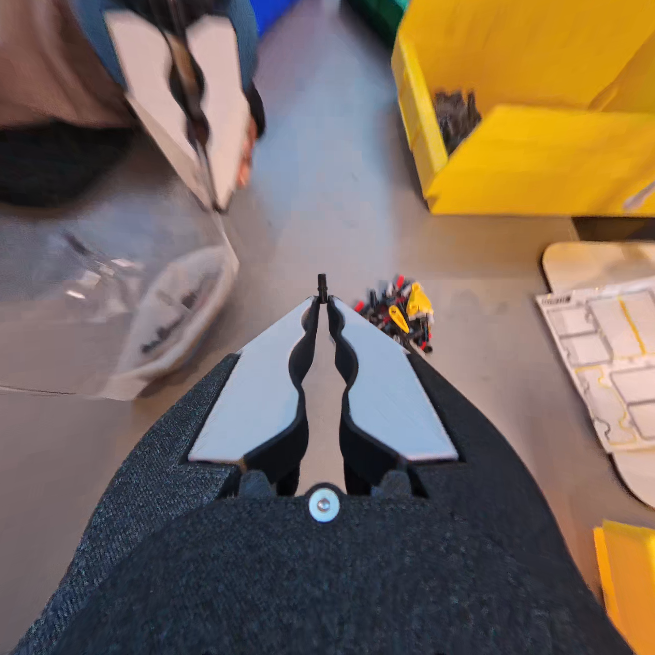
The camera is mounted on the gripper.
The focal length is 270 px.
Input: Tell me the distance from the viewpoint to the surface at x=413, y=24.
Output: 28.5 cm.
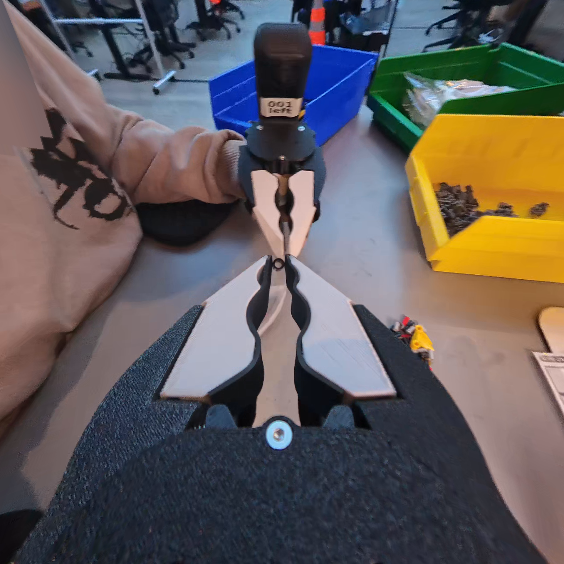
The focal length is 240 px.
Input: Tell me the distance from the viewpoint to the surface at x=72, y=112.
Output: 28.1 cm.
